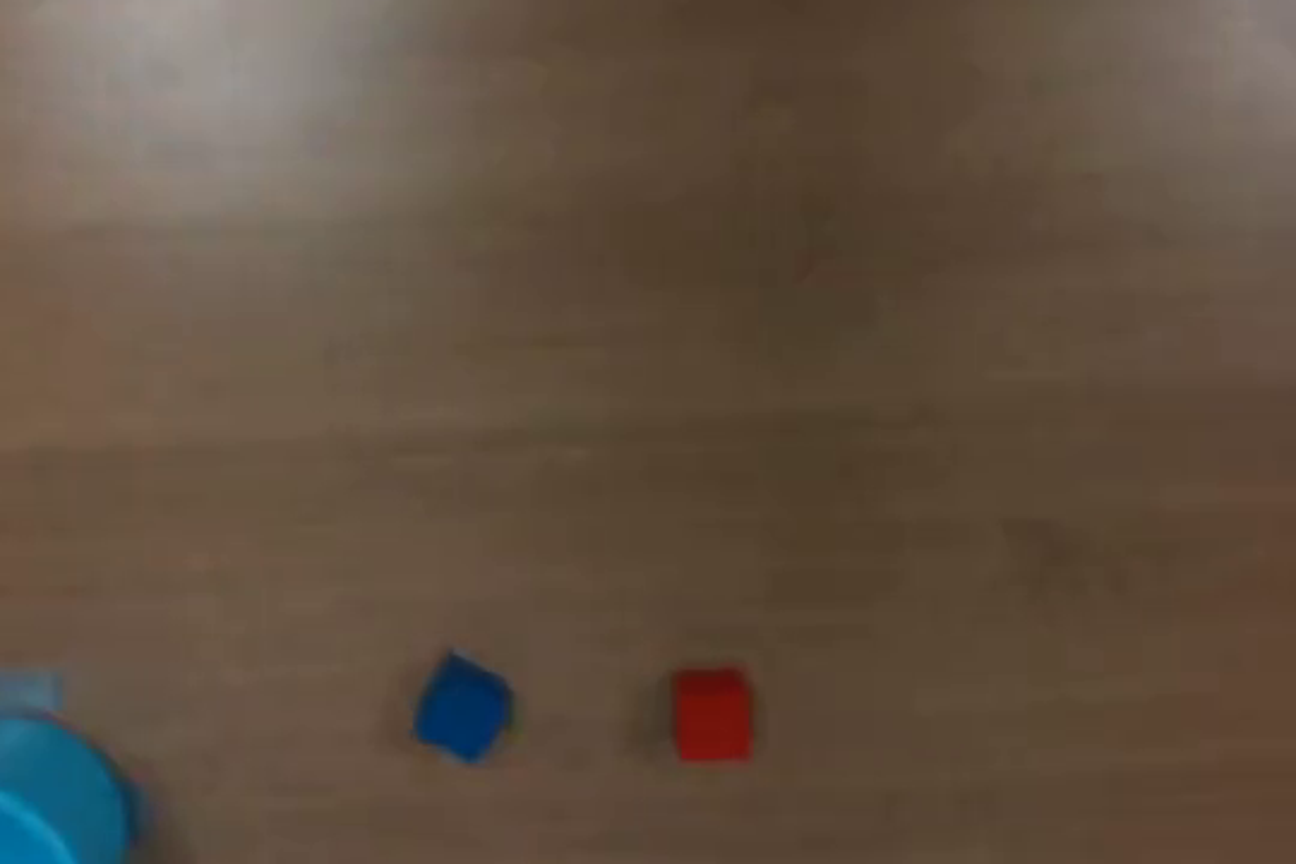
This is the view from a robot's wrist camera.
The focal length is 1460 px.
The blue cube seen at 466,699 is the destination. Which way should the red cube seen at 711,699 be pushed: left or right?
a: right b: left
b
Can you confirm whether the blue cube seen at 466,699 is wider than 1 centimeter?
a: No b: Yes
b
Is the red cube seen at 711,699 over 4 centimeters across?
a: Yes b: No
b
